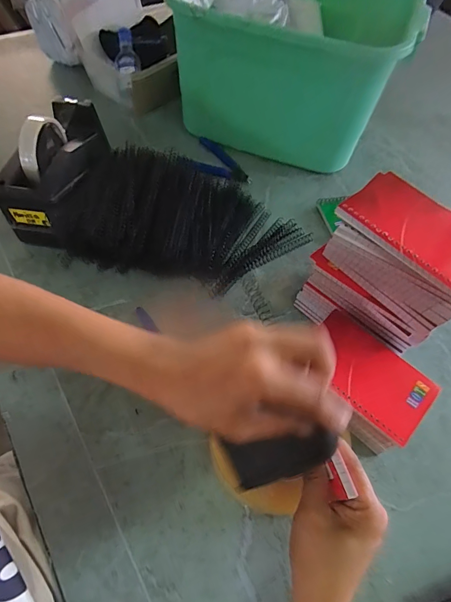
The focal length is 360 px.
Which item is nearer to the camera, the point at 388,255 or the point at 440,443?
the point at 388,255

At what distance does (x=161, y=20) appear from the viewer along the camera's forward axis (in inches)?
30.49

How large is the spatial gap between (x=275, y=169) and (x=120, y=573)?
597mm

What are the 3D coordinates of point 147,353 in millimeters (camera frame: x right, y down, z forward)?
(-54, 37, 243)

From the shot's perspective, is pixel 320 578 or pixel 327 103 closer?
pixel 320 578

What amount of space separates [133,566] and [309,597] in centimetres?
16.9

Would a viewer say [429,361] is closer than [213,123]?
Yes

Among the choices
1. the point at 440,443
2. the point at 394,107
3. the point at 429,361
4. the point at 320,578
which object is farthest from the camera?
the point at 394,107

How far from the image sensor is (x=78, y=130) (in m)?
0.526

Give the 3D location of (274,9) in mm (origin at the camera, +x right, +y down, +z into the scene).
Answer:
(64, -386, 530)

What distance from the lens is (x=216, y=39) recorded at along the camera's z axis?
51.6cm

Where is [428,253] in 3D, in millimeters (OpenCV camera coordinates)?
(174, -39, 323)

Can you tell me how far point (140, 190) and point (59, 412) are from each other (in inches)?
11.66

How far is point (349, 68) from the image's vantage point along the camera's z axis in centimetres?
50.2

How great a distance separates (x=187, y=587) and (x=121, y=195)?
443 mm

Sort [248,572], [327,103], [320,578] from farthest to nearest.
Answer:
[327,103], [248,572], [320,578]

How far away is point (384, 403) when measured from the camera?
1.140 feet

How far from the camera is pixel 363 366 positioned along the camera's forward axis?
0.365 metres

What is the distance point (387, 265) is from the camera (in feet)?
1.114

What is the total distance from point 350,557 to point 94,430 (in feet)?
0.878

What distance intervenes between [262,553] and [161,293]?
315mm

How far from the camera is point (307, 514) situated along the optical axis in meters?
0.246

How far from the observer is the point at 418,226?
13.48 inches
